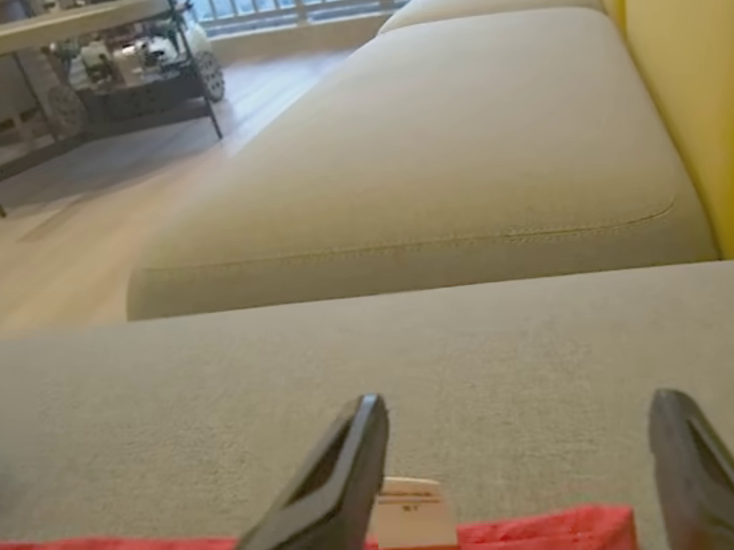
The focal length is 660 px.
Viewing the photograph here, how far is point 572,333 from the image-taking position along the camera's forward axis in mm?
328

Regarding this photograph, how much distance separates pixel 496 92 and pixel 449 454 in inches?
27.83

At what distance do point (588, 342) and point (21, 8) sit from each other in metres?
3.260

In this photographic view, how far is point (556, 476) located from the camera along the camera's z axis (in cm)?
23.7

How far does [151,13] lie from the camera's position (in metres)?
2.264

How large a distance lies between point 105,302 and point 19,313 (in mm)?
191

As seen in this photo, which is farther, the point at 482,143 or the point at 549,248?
the point at 482,143

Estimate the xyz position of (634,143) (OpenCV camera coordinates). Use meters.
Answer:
(0.273, -0.138, 0.657)

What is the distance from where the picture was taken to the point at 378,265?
23.52 inches

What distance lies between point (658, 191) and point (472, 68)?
523 millimetres

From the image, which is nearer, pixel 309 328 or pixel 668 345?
pixel 668 345

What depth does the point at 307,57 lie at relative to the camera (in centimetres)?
371.3

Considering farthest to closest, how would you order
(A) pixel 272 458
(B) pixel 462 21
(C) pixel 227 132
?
(C) pixel 227 132, (B) pixel 462 21, (A) pixel 272 458

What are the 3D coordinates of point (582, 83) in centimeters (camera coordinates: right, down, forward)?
(28.4, -25.5, 86.8)

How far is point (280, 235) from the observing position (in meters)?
0.643

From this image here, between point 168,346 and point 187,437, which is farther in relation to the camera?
point 168,346

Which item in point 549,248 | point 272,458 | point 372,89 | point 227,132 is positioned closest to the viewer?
point 272,458

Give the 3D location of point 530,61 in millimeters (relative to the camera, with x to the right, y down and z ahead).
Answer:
(248, -322, 1008)

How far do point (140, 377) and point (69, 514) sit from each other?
110mm

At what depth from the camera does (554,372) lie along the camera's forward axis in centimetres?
29.8

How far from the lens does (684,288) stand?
35.4cm

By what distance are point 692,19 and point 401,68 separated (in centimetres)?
54.9

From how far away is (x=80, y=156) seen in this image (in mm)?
2703
